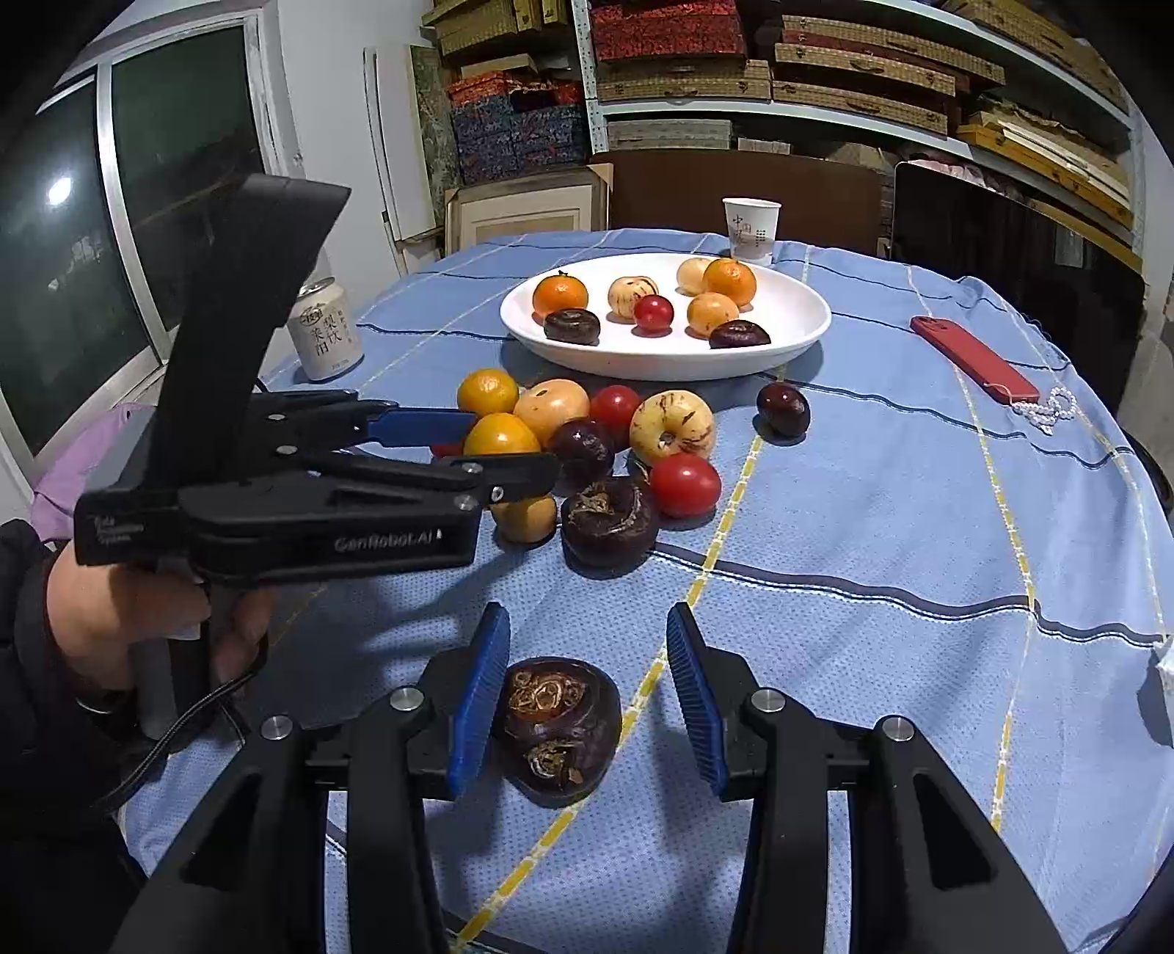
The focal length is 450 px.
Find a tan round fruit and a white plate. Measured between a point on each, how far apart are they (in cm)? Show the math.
Tan round fruit: pixel (674, 422), depth ≈ 20.0 cm
White plate: pixel (784, 306), depth ≈ 33.0 cm
Difference in the image plane ≈ 17.9 cm
Depth difference = 33.0 - 20.0 = 13.0 cm
Total distance = √(difference in the image plane² + depth difference²) = √(17.9² + 13.0²) = 22.1 cm
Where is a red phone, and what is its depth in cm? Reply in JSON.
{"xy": [952, 339], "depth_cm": 30.4}
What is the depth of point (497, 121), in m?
1.188
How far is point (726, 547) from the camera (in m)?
0.185
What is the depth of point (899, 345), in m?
0.311
